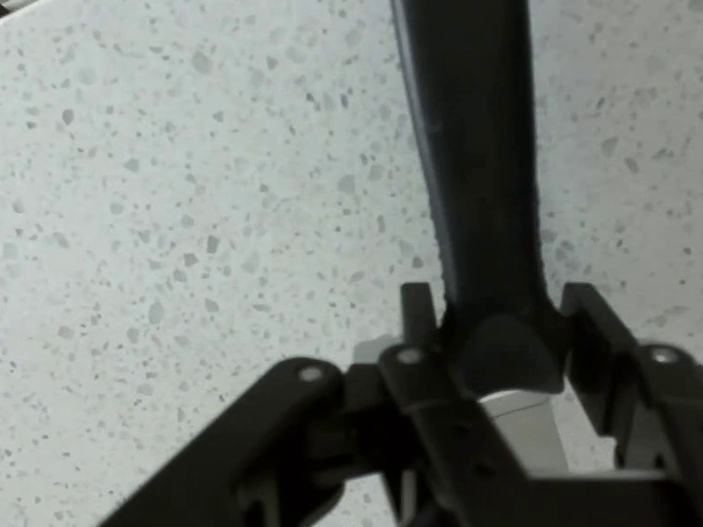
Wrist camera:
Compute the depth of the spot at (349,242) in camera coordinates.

18.3 cm

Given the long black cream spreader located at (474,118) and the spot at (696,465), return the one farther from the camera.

the long black cream spreader located at (474,118)

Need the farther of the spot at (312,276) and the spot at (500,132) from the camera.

the spot at (312,276)

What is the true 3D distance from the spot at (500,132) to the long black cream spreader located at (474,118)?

0.6 cm

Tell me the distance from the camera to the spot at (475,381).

15.6 cm

